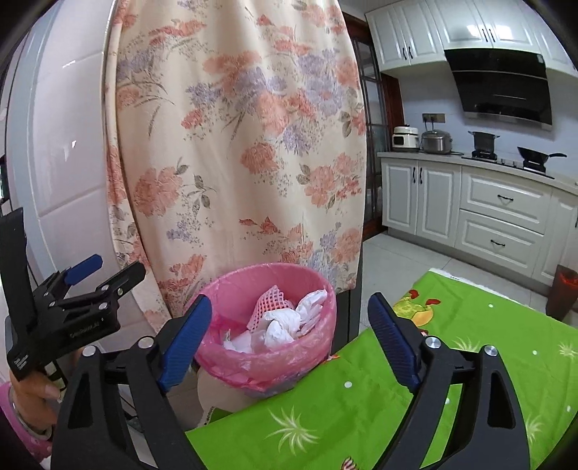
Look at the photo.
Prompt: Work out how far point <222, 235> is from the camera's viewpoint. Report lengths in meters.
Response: Approx. 0.493 meters

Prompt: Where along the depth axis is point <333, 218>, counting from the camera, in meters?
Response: Approx. 0.636 meters

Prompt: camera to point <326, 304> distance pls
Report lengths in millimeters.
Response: Approx. 312 millimeters

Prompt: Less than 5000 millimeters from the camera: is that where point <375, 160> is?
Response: Yes

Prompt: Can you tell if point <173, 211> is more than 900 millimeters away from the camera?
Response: No

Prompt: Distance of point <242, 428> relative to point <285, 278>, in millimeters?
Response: Approx. 293 millimeters

